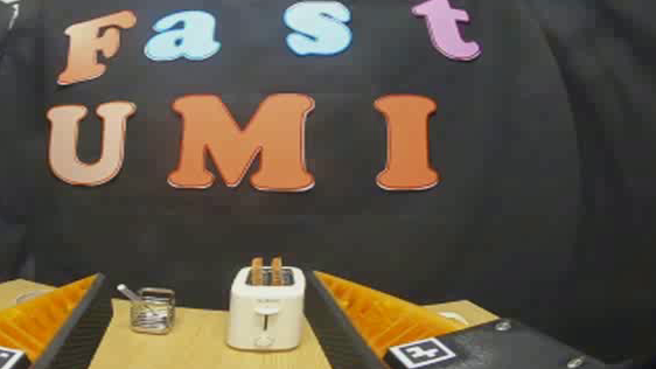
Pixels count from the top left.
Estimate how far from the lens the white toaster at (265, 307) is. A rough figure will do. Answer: 63 cm.
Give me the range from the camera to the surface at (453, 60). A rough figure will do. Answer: 107 cm.
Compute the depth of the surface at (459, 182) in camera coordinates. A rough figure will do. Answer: 105 cm.
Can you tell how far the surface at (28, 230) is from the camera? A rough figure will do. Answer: 101 cm.
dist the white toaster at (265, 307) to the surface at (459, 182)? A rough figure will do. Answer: 68 cm.
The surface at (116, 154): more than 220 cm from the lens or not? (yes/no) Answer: No.
